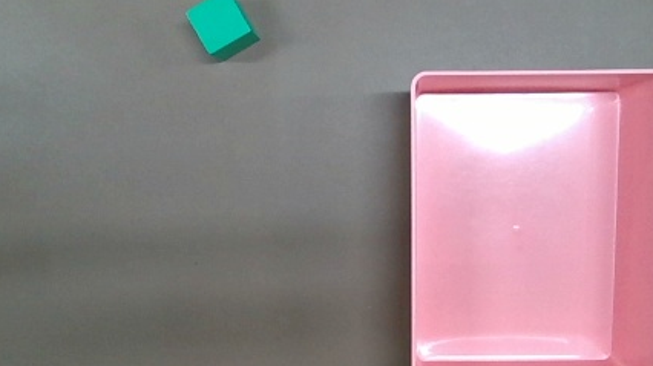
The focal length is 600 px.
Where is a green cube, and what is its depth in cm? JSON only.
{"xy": [221, 25], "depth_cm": 58.3}
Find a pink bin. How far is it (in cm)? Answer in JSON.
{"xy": [541, 169], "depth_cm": 64.3}
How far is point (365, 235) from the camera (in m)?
0.658
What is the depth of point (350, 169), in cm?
65.0
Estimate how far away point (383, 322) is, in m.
0.669
